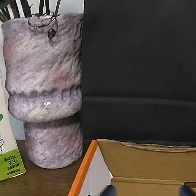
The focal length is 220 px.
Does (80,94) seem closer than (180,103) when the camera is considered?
No

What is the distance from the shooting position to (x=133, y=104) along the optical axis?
0.295 meters

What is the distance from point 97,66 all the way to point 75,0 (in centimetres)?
16.9

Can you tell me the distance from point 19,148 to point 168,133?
29.0 cm

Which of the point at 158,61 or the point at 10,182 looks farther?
the point at 10,182

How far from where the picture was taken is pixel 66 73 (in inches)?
12.01

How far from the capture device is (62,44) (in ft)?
0.948

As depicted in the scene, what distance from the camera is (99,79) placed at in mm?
295

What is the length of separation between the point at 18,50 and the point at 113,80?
0.137 meters

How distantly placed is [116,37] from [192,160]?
197 millimetres

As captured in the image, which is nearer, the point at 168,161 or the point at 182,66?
the point at 182,66

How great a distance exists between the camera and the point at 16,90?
0.301 metres

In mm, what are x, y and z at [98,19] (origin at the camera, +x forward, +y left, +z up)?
(271, 3, 99)

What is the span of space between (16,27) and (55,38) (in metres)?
0.056

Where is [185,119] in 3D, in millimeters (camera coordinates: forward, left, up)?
(286, -119, -28)

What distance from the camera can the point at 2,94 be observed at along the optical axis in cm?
30.2

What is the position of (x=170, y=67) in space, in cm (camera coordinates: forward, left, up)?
(27.2, -9.0, 4.0)

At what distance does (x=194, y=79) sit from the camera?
10.56 inches

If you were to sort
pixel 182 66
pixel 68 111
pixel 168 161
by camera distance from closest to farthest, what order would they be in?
1. pixel 182 66
2. pixel 168 161
3. pixel 68 111

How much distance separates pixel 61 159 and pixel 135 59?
0.659ft

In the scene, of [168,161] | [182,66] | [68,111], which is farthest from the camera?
[68,111]

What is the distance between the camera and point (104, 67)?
0.289 m

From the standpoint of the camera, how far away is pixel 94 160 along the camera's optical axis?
27.7cm
